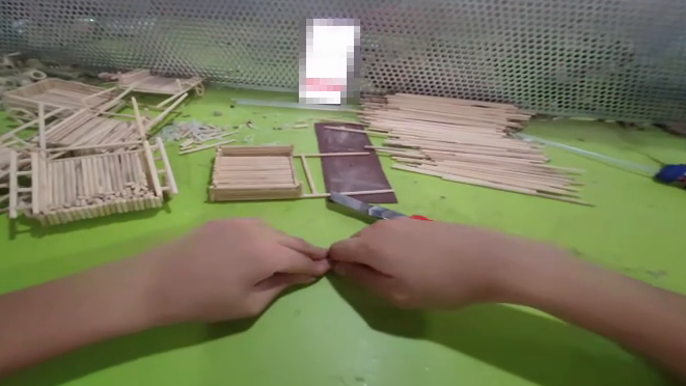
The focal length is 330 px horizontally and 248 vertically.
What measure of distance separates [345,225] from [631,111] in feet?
2.072

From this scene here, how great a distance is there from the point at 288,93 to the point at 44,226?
0.467 m

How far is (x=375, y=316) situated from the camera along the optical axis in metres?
0.254

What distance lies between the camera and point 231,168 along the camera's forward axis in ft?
1.189

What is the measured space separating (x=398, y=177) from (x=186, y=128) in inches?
11.67

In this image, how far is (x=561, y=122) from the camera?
0.644m

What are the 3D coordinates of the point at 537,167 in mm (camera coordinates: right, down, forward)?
(250, -46, 470)

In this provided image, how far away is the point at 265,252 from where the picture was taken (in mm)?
208

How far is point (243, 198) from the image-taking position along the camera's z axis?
1.071ft

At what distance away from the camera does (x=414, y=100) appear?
559 mm

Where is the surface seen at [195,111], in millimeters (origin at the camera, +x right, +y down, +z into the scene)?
(-236, -174, 483)

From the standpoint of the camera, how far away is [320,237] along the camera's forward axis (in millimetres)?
315

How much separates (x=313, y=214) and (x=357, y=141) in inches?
7.51

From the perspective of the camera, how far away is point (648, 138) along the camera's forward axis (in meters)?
0.630

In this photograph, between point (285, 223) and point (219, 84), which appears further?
point (219, 84)

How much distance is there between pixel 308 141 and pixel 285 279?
27.8cm

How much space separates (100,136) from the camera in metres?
0.353

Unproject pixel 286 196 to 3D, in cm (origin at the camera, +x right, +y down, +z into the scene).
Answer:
(-6.1, 0.5, 33.8)

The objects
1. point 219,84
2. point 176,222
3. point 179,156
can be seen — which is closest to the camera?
point 176,222

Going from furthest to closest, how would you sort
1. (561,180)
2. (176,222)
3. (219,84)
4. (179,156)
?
(219,84) → (561,180) → (179,156) → (176,222)

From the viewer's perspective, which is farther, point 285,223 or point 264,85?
point 264,85

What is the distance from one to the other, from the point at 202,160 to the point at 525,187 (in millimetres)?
396
